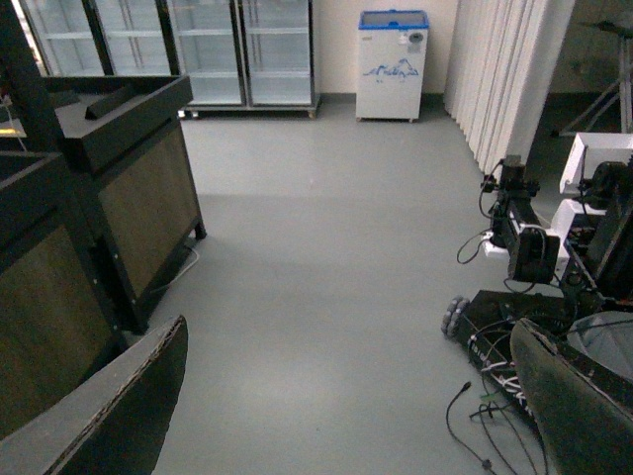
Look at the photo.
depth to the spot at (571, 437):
3 inches
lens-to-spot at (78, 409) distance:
3 inches
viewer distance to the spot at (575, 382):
3 inches
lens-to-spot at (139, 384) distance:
3 inches
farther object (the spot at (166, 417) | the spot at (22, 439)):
the spot at (166, 417)
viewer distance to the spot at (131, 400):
3 inches
